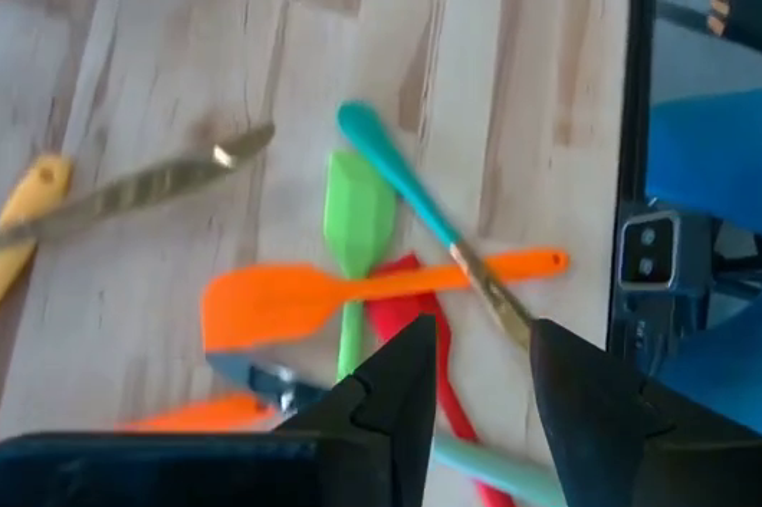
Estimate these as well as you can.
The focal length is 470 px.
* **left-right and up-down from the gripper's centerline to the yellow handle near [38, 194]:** left by 7.9 inches, up by 0.4 inches
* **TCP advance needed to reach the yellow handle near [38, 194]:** 4.7 inches
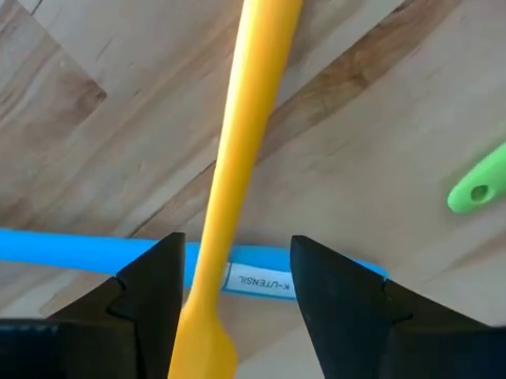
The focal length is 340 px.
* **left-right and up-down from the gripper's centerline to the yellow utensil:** left by 0.4 inches, down by 1.9 inches
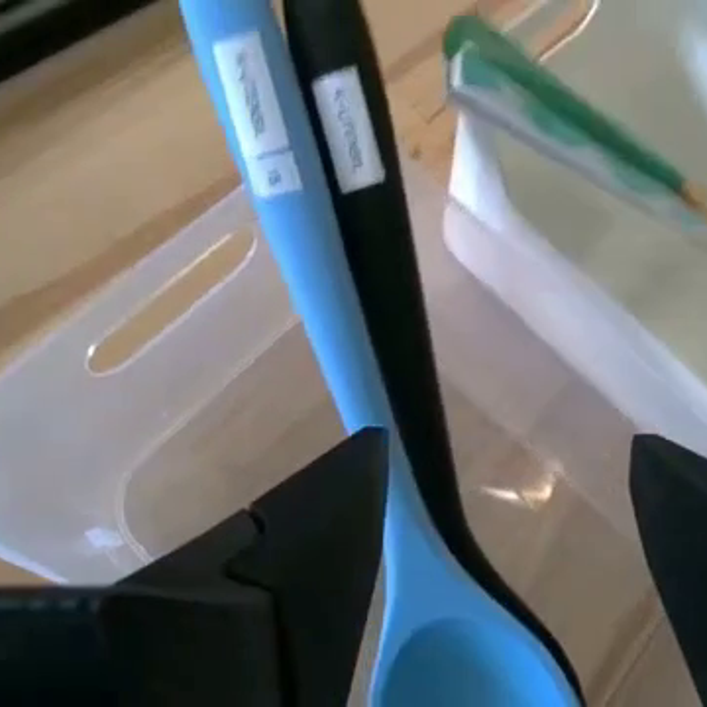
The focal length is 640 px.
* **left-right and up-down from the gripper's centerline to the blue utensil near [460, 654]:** left by 0.3 inches, down by 2.9 inches
